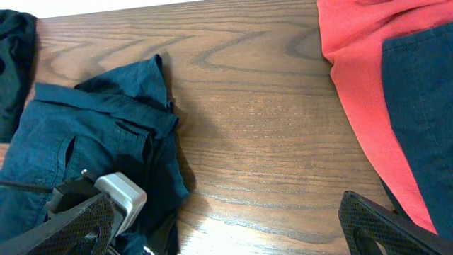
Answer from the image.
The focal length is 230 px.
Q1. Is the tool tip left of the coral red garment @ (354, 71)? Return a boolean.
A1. True

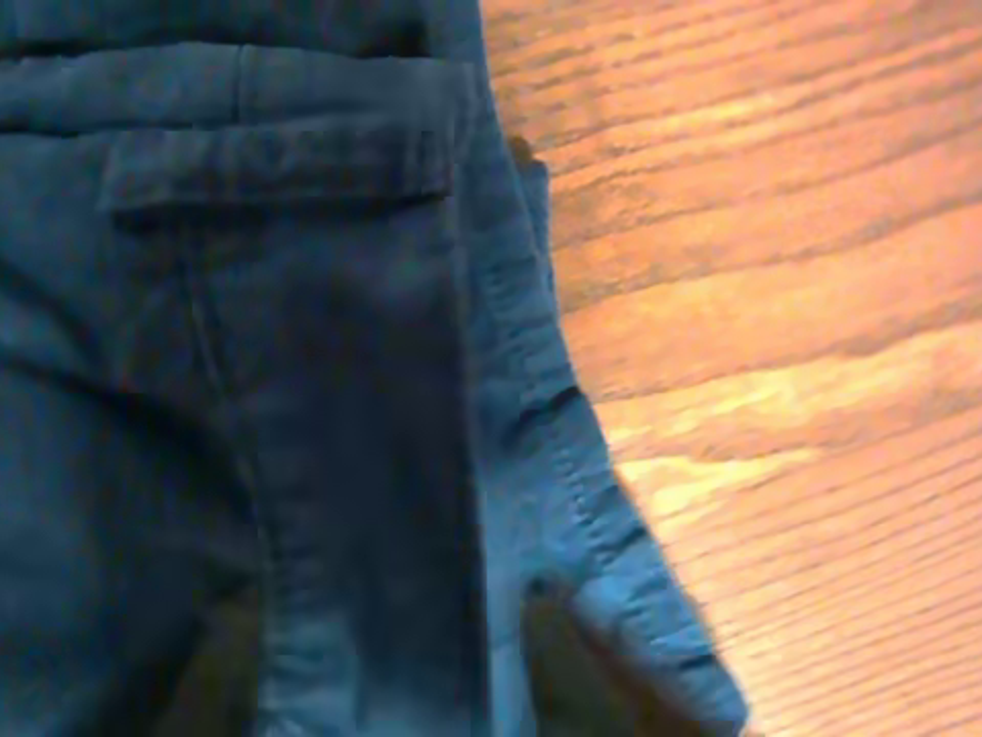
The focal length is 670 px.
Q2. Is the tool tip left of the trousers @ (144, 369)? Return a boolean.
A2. False

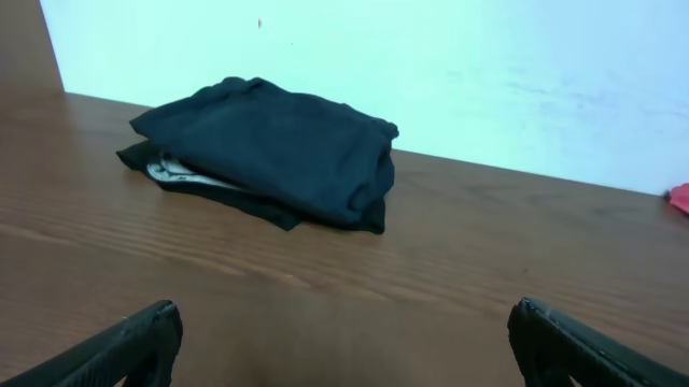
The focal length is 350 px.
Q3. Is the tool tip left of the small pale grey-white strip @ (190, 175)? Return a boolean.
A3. False

